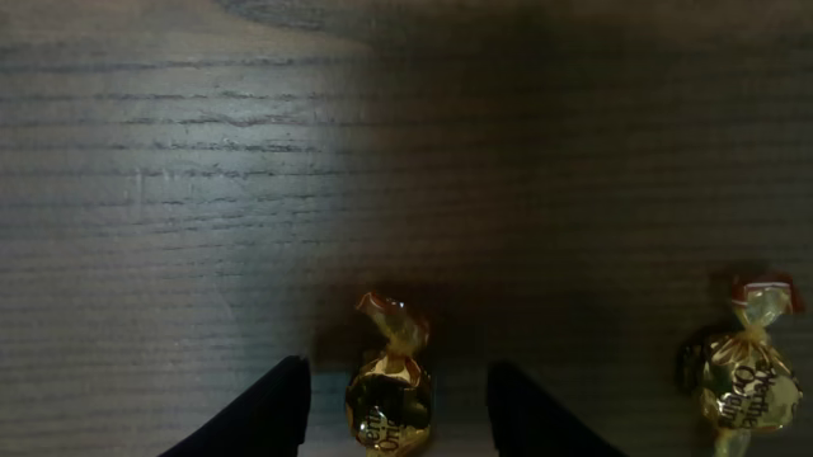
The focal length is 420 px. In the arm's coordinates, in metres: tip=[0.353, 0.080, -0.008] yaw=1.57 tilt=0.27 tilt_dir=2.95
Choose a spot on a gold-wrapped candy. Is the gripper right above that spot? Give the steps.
Gold-wrapped candy: at (388, 399)
Going straight down, the gripper lands at: (405, 360)
Offset right in the image ≈ -0.004 m
Offset up in the image ≈ -0.002 m
Image right, in the arm's axes = (cos(yaw), sin(yaw)) = (cos(1.57), sin(1.57)) = (0.001, 1.000)
Image up, in the arm's axes = (-sin(yaw), cos(yaw)) = (-1.000, 0.001)
Move = offset right · image right + offset up · image up = -0.004 · (0.001, 1.000) + (-0.002) · (-1.000, 0.001) = (0.002, -0.004) m
New position = tip + move = (0.353, 0.080) + (0.002, -0.004) = (0.355, 0.076) m
Length of the move = √(0.002² + (-0.004)²) = 0.004 m
Lined up (within 0.02 m)? 0.004 < 0.02, so yes
